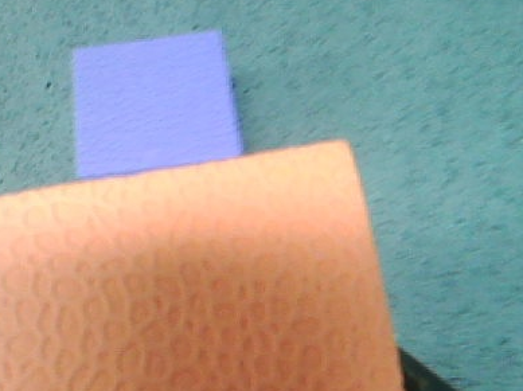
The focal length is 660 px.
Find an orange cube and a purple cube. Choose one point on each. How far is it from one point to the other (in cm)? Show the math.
Orange cube: at (194, 366), depth ~ 9.3 cm
Purple cube: at (156, 101), depth ~ 24.8 cm
Offset in the image plane ~ 7.2 cm
Depth offset = 24.8 - 9.3 = 15.5 cm
Total distance = sqrt(offset in the image plane**2 + depth offset**2) = sqrt(7.2**2 + 15.5**2) = 17.1 cm
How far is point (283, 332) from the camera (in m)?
0.095
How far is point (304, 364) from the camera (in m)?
0.094
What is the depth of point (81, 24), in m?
0.346
